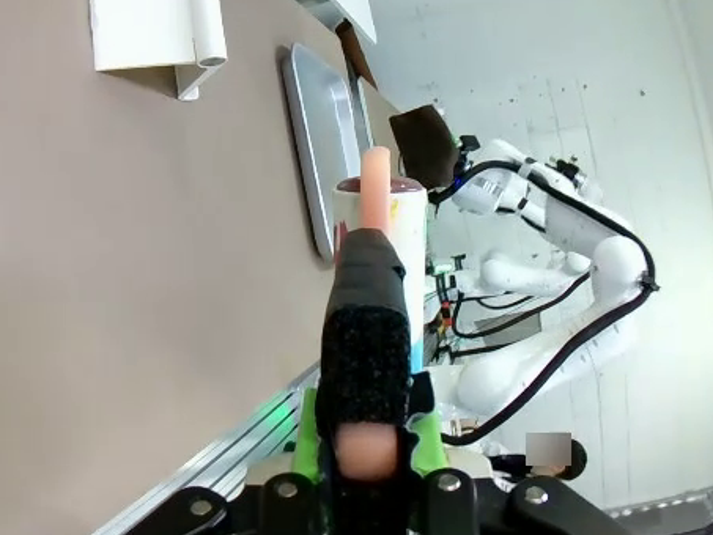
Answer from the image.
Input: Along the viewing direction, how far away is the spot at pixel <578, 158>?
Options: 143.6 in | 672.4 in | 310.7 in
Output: 143.6 in
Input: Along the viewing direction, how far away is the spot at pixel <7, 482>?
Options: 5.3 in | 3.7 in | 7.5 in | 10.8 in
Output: 10.8 in
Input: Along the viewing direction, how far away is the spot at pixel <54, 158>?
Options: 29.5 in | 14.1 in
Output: 14.1 in
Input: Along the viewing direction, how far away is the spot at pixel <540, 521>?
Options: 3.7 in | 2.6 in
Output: 3.7 in
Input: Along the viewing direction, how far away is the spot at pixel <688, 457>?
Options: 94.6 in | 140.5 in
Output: 140.5 in
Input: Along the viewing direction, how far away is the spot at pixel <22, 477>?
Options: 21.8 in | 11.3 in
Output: 11.3 in
